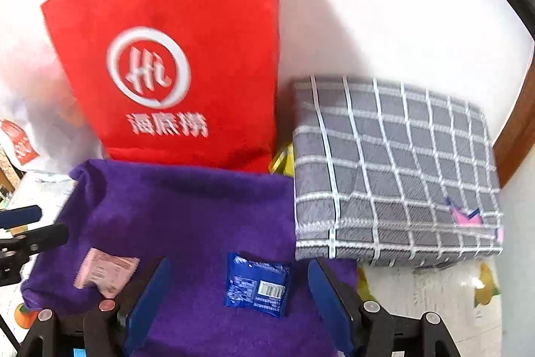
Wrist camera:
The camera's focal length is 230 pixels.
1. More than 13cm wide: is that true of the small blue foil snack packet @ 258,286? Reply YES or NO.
NO.
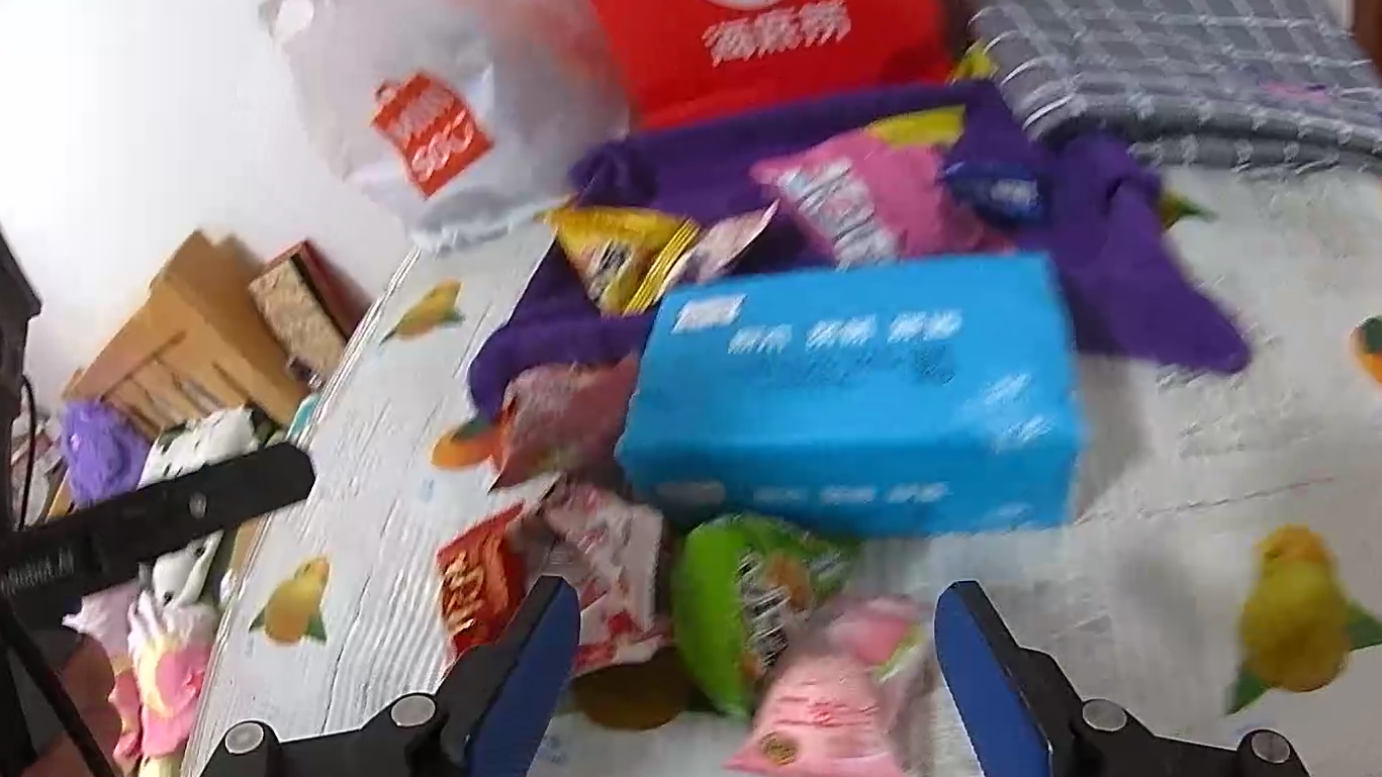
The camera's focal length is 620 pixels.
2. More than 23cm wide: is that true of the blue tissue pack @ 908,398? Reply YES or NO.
NO.
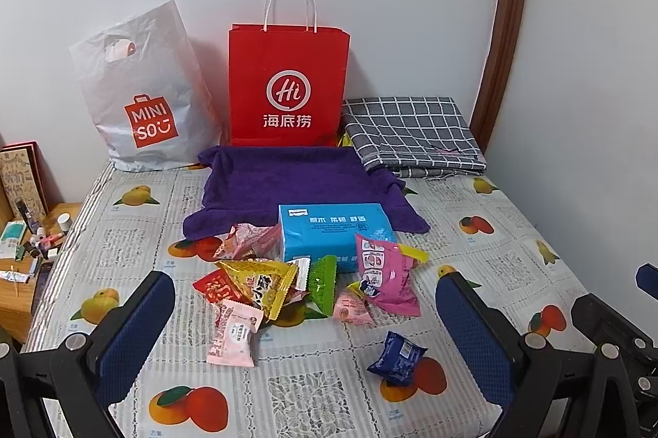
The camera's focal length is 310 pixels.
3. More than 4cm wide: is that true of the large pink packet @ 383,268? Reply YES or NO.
YES.
